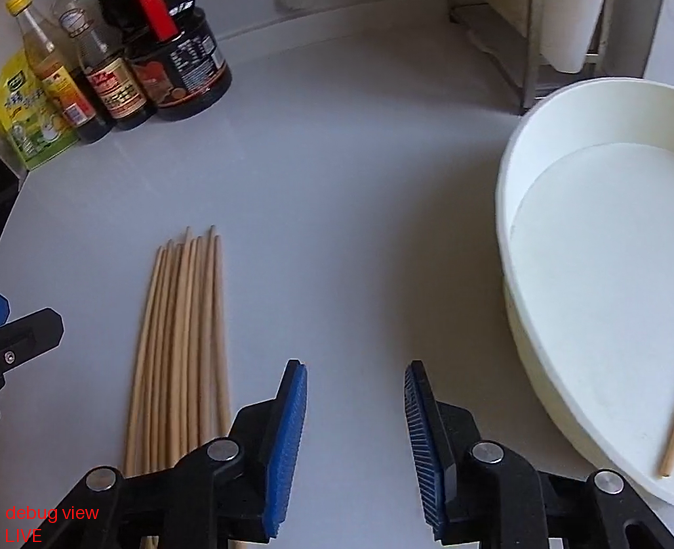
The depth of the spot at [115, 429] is 0.249 meters.
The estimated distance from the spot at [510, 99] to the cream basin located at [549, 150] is 0.123 meters.
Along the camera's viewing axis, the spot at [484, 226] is 0.270 meters out.
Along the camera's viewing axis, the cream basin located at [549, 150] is 0.241 meters out.
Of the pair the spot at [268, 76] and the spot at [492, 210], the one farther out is the spot at [268, 76].
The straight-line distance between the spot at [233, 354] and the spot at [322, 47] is 0.383 meters.
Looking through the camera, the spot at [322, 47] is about 0.444 meters away.
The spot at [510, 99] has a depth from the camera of 0.332 meters.
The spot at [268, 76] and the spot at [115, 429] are 0.399 meters apart.
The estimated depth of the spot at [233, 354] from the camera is 0.261 meters.
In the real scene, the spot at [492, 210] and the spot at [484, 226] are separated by 0.016 meters, point to point.
